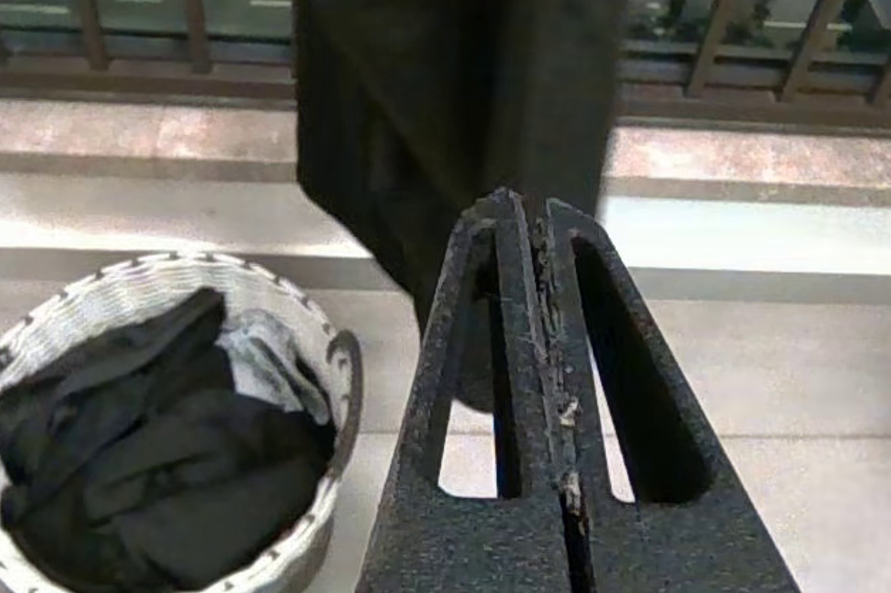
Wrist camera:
Please estimate how far the laundry basket at pixel (135, 288) lies from the black cloth at pixel (166, 470). Give it in centimetres. Use a full sentence.
A string stretched from the laundry basket at pixel (135, 288) to the black cloth at pixel (166, 470) would measure 21.3 centimetres.
From this photo, how wide is the black cloth at pixel (166, 470) (centimetres)? Use a full sentence.
To fit around the black cloth at pixel (166, 470), the fingers should spread 25.0 centimetres.
